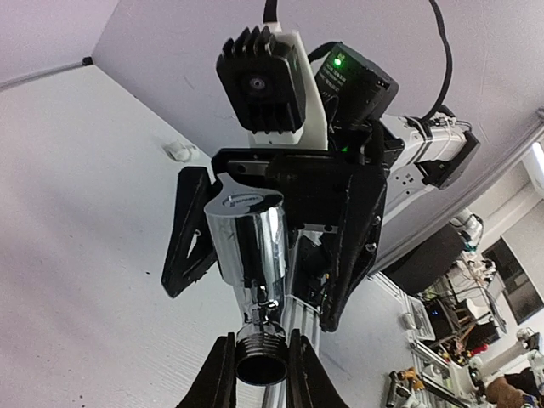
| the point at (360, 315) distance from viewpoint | 26.8 inches. |
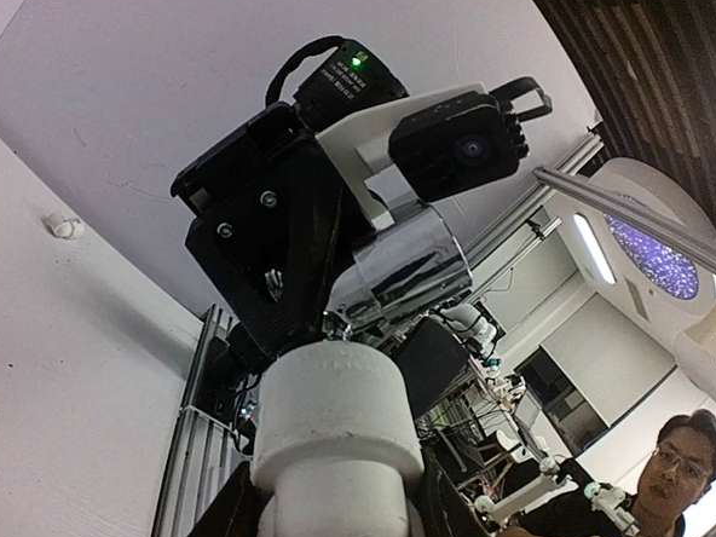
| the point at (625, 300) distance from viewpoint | 174.6 inches. |
